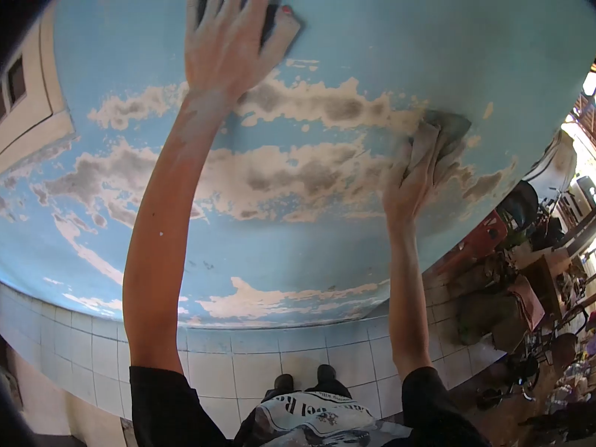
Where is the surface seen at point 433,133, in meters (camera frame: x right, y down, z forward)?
(0.153, -0.106, 0.217)

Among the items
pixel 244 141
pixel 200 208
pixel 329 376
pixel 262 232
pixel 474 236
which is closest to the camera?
pixel 244 141

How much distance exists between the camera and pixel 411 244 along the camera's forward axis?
12.35 inches

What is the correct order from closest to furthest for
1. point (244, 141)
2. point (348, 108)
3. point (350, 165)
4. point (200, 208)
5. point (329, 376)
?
point (348, 108) → point (244, 141) → point (350, 165) → point (200, 208) → point (329, 376)

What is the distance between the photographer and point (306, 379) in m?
1.17

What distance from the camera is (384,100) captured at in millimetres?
228

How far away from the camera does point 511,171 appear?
1.079 feet

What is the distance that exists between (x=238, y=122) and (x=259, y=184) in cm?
11.0

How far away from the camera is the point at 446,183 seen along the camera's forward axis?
0.36 m

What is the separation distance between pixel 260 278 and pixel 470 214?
1.970 feet

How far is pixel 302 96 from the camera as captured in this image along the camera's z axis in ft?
0.73

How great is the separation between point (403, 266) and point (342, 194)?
0.496 feet

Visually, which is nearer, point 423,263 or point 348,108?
point 348,108

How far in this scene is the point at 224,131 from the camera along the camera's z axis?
25.0 cm

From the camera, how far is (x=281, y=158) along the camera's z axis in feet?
0.98

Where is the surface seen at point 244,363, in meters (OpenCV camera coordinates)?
(-0.348, 0.857, 1.199)

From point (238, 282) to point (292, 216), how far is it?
332 mm

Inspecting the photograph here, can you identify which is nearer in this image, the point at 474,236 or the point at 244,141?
the point at 244,141

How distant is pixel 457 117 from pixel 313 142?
0.21 metres

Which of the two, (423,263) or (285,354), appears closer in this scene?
(423,263)

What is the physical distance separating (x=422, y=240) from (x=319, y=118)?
1.579 feet

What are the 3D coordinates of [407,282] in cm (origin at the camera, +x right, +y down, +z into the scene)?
(16.6, 9.0, 31.3)

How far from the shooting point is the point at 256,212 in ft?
1.26
